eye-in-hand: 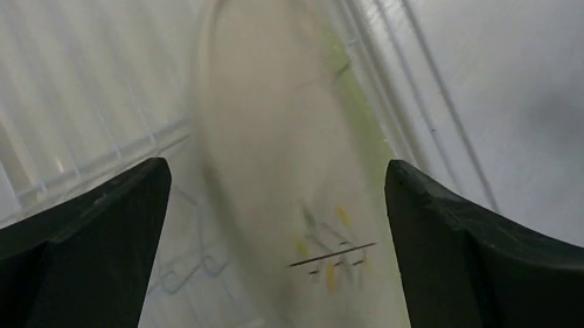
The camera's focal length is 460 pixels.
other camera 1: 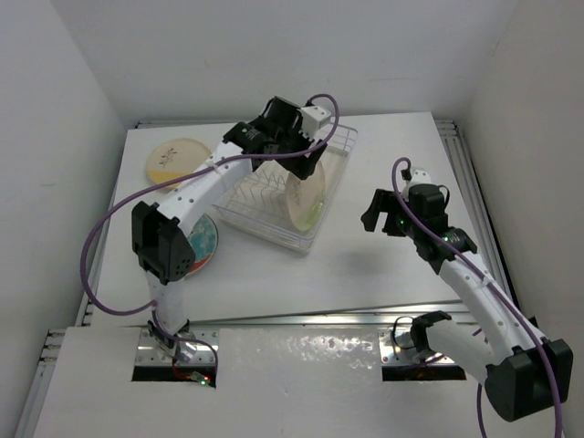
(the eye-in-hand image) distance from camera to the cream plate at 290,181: 7.3 inches
